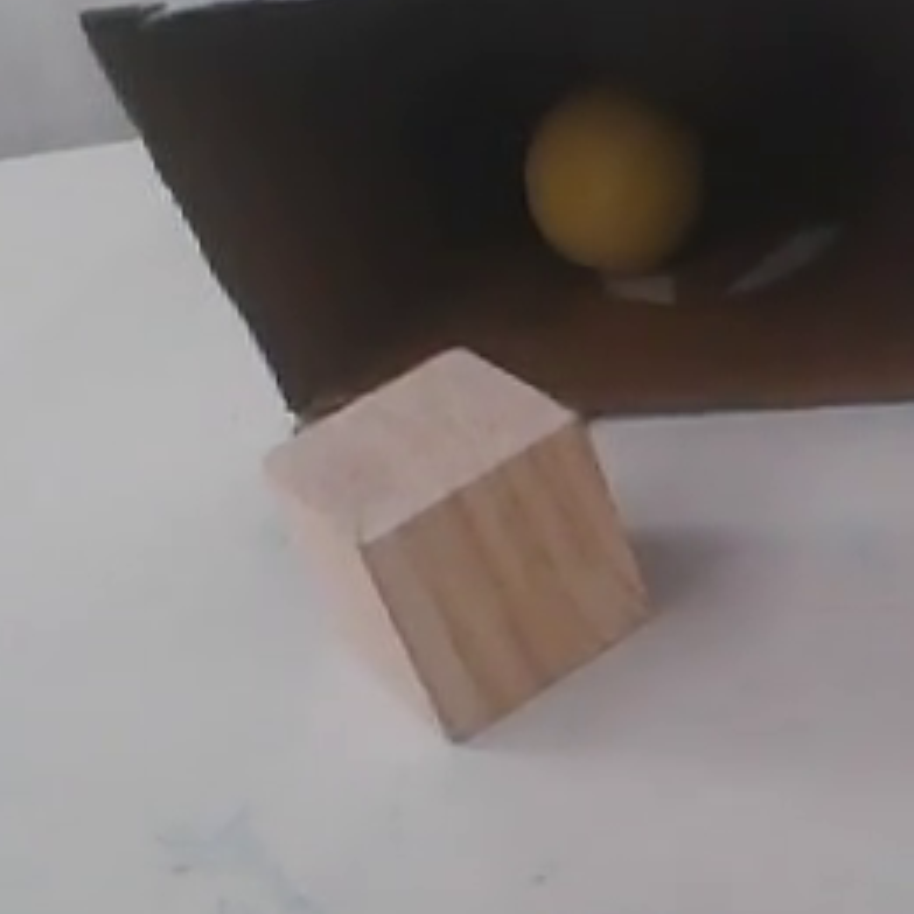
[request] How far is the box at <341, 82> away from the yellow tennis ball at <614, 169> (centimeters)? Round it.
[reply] 9 cm
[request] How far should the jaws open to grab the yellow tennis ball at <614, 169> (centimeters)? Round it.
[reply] 6 cm
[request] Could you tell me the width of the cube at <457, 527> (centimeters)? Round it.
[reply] 7 cm
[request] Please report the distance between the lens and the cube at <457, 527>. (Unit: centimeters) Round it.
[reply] 38 cm
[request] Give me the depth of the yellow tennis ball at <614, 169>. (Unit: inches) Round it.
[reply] 21 in
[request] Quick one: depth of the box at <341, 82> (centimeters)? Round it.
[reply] 48 cm
